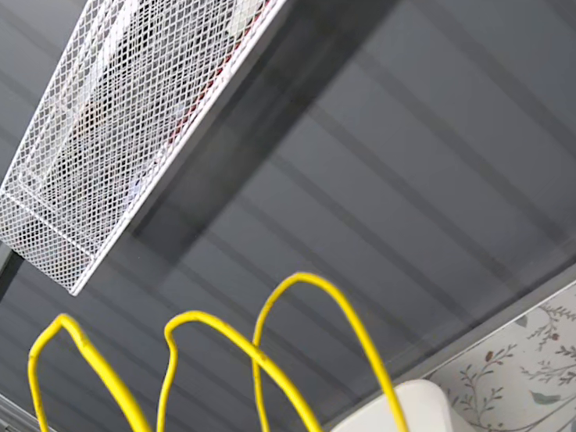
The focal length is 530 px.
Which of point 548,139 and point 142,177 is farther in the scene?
point 548,139

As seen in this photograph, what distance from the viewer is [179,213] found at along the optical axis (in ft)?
1.88

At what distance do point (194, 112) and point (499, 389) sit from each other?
0.35 m

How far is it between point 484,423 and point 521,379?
1.88 inches

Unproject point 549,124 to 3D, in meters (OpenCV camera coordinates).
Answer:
(0.210, -0.067, 0.509)

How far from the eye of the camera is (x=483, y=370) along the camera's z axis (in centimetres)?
53.3

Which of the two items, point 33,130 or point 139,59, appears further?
point 33,130

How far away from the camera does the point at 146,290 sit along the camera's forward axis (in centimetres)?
62.8

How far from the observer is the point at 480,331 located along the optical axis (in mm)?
586

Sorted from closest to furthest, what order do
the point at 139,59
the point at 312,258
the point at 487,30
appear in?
the point at 139,59, the point at 487,30, the point at 312,258

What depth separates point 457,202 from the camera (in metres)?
0.55

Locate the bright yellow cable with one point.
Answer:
[299, 278]

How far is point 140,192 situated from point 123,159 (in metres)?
0.03

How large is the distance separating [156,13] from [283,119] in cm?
19.0

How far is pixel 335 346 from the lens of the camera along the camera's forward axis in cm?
64.6

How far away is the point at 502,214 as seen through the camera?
1.804ft

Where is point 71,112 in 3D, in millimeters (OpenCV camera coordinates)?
(-164, -73, 382)

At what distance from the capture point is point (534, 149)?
1.705 feet
